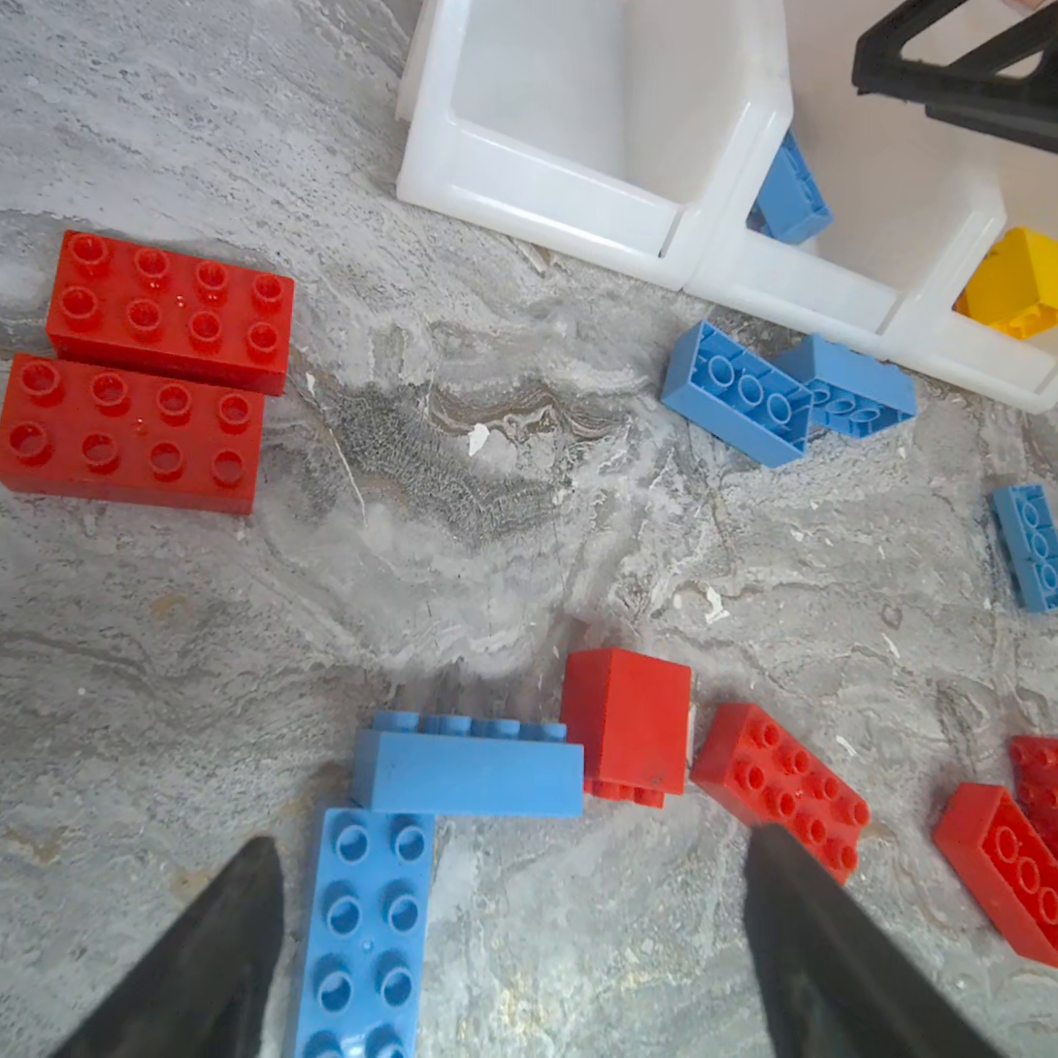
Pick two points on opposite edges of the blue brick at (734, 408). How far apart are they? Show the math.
True span ≈ 4.1 cm
Opposite edges: (717, 437), (764, 360)
Span in pixels = sqrt((764 - 717)^2 + (437 - 360)^2) = 90 px
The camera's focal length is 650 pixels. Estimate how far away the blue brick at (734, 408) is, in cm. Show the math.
Depth = focal length * true span / span in pixels = 650 * 4.1 / 90 = 29.6 cm
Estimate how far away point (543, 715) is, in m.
0.23
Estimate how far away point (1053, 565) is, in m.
0.36
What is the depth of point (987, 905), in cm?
28.1
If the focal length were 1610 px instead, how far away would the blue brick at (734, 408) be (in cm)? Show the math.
Depth = focal length * true span / span in pixels = 1610 * 4.1 / 90 = 73.3 cm
